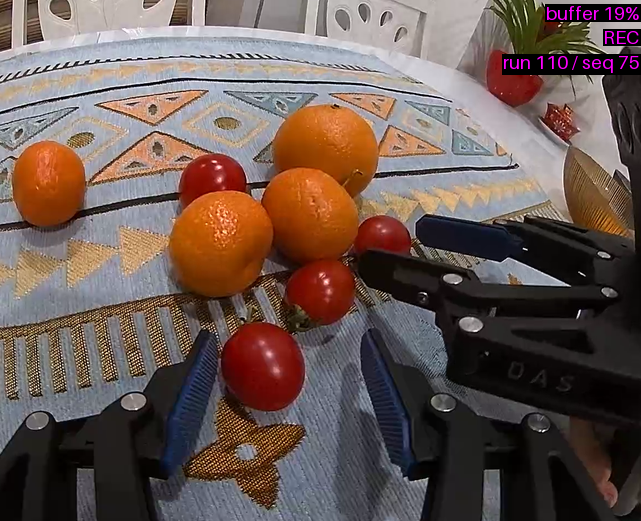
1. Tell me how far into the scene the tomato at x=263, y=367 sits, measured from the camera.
around 4.0in
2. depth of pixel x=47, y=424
around 2.2in
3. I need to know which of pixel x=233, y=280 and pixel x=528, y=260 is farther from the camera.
pixel x=528, y=260
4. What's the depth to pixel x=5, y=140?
around 5.5in
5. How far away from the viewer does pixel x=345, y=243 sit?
around 5.8in
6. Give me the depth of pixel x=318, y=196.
around 5.4in
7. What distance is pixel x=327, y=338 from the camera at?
around 5.6in
